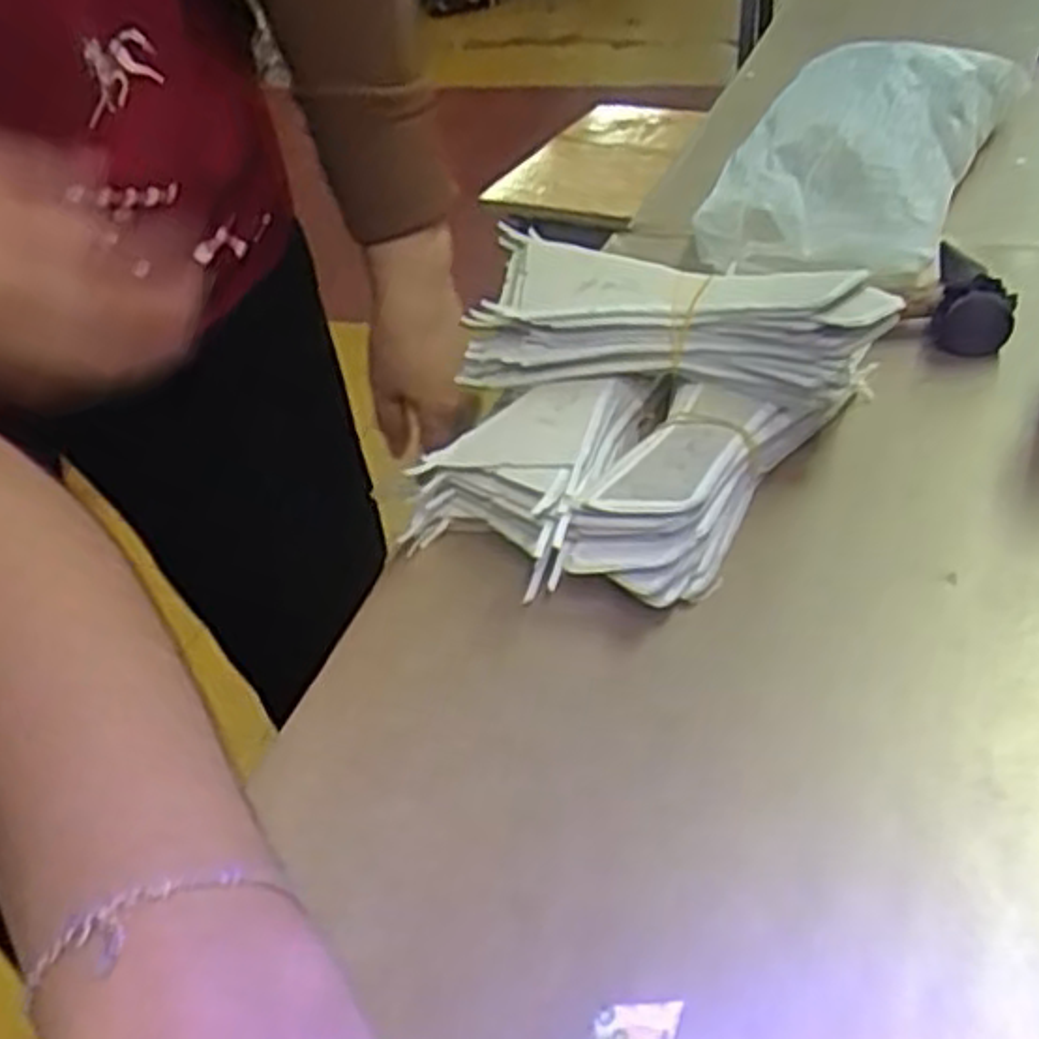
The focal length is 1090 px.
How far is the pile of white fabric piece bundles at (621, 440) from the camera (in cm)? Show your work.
Edges: (403, 550), (901, 301)
Real size ≈ 24.3 cm
Size in pixels = √((901 - 403)² + (550 - 301)²) = 557 px
Distance from the camera = focal length · real size / size in pixels = 1090 · 24.3 / 557 = 47.6 cm
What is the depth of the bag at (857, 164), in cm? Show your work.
Edges: (696, 258), (1021, 69)
Real size ≈ 24.0 cm
Size in pixels = √((1021 - 696)² + (258 - 69)²) = 376 px
Distance from the camera = focal length · real size / size in pixels = 1090 · 24.0 / 376 = 69.6 cm
